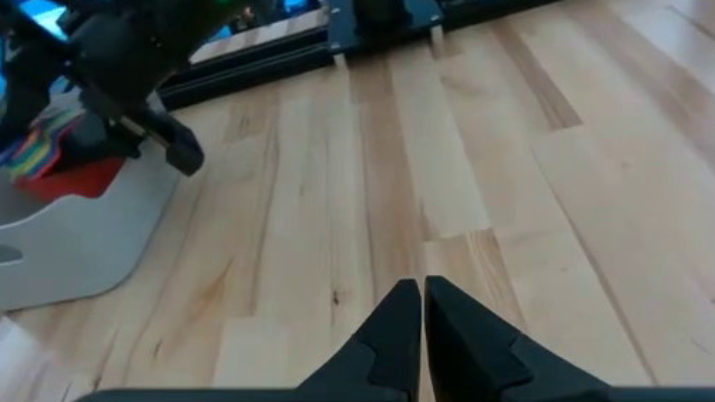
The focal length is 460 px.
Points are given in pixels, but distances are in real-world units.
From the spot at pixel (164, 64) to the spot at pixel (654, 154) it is 12.8 in.
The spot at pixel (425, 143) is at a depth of 14.4 in.
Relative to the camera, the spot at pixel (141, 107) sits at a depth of 13.2 in.
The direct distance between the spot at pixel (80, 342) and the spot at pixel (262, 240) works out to 5.4 in.
